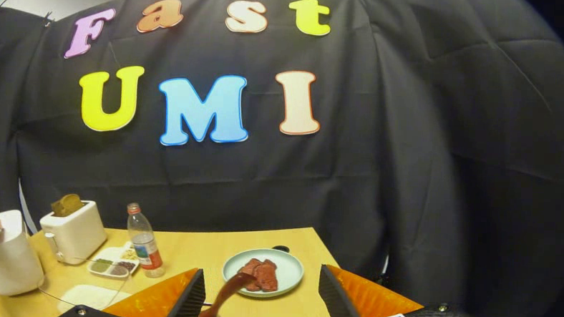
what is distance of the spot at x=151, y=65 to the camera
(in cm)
79.7

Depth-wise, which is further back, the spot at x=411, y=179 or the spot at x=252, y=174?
spot at x=252, y=174

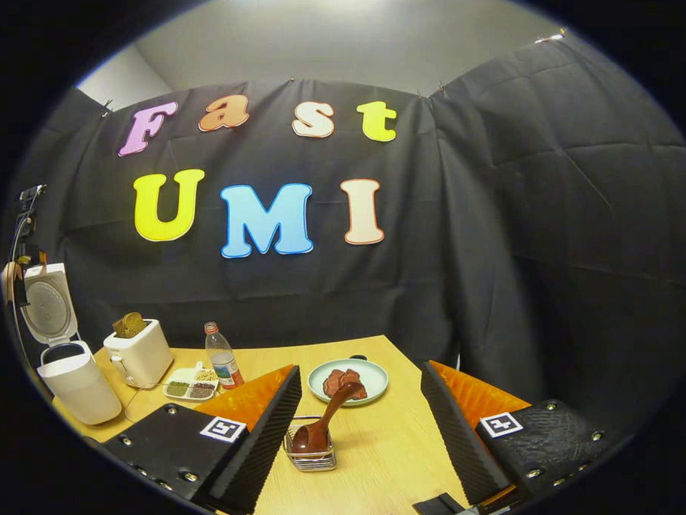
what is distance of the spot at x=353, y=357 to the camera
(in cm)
69.0

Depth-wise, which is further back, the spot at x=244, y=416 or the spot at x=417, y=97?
spot at x=417, y=97

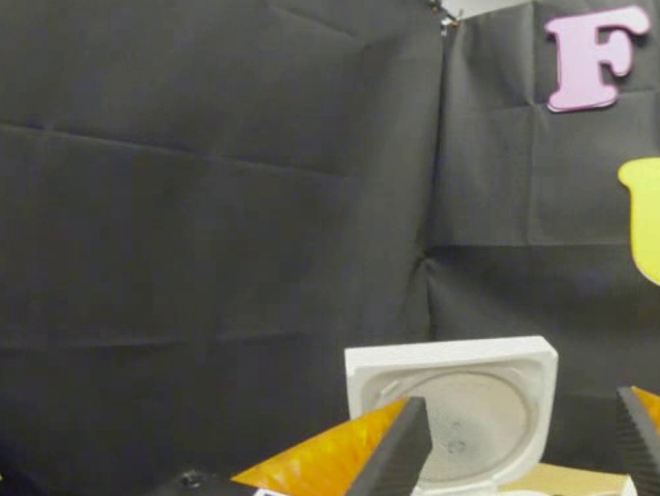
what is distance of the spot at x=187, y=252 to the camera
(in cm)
84.6

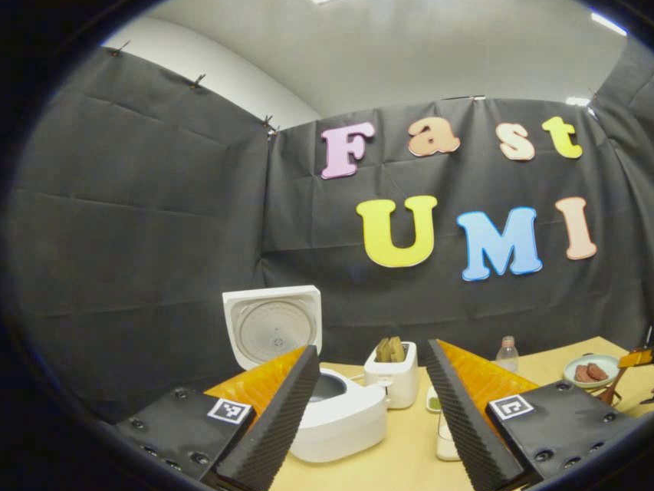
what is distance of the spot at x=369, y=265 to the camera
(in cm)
104.6

